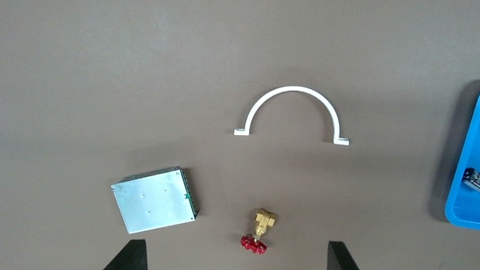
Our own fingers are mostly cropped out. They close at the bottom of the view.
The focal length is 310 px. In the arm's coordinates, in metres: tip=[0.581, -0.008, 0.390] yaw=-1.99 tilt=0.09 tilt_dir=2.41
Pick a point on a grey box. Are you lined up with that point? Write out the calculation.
Grey box: at (154, 199)
Going straight down, the gripper lands at: (257, 137)
Offset right in the image ~ -0.183 m
Offset up in the image ~ -0.102 m
Image right, in the arm's axes = (cos(yaw), sin(yaw)) = (cos(-1.99), sin(-1.99)) = (-0.407, -0.913)
Image up, in the arm's axes = (-sin(yaw), cos(yaw)) = (0.913, -0.407)
Move = offset right * image right + offset up * image up = -0.183 * (-0.407, -0.913) + (-0.102) * (0.913, -0.407) = (-0.019, 0.209) m
New position = tip + move = (0.581, -0.008) + (-0.019, 0.209) = (0.562, 0.201) m
Length of the move = sqrt((-0.019)**2 + 0.209**2) = 0.210 m
Lined up (within 0.02 m)? 0.210 >= 0.02, so no
